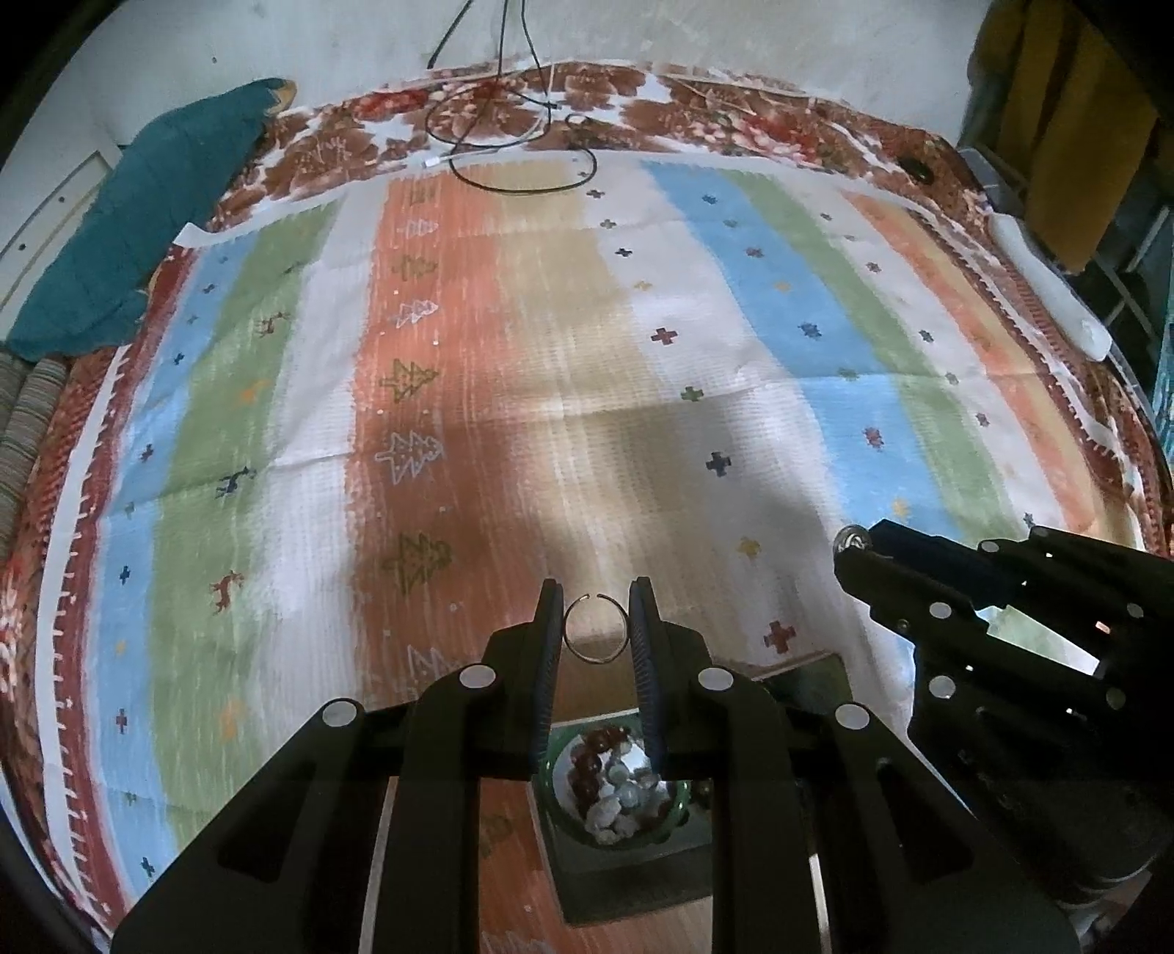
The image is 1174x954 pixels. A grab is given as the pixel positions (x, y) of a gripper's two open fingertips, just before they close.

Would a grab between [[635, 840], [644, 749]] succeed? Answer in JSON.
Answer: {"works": false, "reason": "finger_hits_object"}

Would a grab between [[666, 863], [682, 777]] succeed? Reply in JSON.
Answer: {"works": false, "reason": "slips"}

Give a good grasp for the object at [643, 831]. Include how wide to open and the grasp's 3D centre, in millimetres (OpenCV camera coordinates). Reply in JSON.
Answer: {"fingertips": [[610, 780], [616, 862]], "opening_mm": 47, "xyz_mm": [9, 165, 176]}

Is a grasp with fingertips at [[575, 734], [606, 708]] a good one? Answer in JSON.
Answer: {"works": false, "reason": "slips"}

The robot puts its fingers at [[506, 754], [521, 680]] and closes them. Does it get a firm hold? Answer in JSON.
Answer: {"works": false, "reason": "misses"}

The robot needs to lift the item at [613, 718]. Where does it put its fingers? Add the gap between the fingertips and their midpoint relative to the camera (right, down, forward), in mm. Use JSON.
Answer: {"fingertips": [[590, 702], [591, 740]], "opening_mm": 21, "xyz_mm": [-2, 118, 203]}

